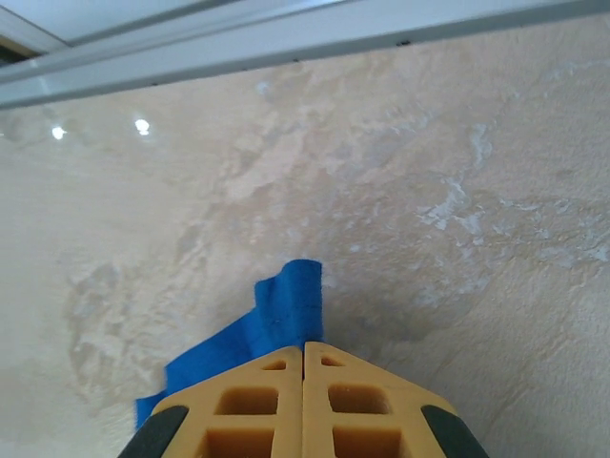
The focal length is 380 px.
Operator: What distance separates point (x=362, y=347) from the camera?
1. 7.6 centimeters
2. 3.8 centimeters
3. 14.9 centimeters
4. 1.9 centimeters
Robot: 3. 14.9 centimeters
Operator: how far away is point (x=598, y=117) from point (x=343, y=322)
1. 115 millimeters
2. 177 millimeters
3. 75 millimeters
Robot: 1. 115 millimeters
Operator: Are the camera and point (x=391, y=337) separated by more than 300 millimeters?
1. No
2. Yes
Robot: 1. No
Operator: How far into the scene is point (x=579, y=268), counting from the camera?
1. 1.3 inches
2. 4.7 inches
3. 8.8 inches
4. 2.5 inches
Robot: 2. 4.7 inches
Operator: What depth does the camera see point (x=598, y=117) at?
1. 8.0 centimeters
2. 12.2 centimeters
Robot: 2. 12.2 centimeters
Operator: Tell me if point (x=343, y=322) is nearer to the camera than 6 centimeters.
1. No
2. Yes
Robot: 1. No
